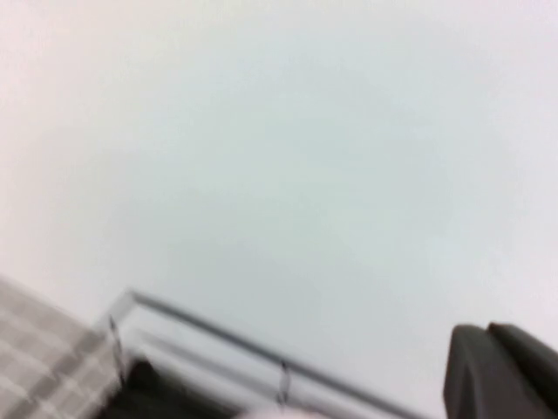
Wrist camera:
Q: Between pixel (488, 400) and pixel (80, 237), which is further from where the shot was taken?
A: Pixel (80, 237) sits farther back.
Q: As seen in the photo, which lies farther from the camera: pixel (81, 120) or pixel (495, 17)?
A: That's pixel (81, 120).
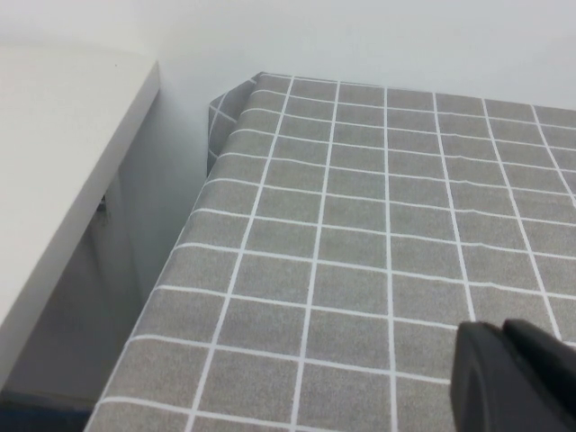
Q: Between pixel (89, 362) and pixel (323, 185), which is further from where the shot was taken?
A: Pixel (89, 362) sits farther back.
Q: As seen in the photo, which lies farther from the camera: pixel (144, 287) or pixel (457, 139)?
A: That's pixel (144, 287).
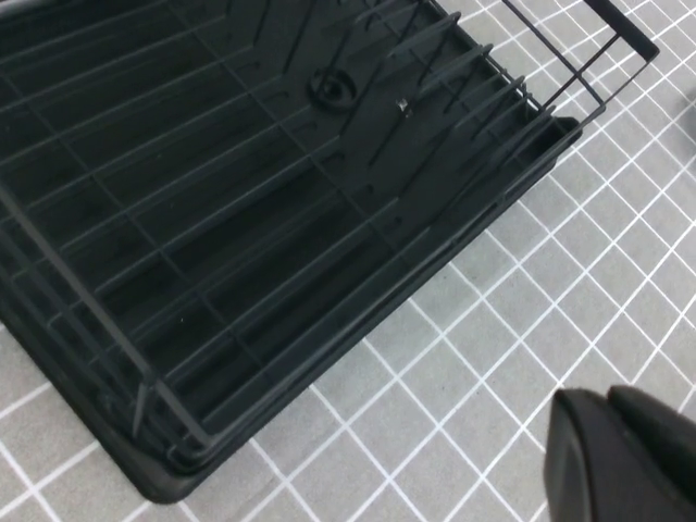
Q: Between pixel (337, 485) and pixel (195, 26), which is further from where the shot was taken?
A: Pixel (195, 26) sits farther back.
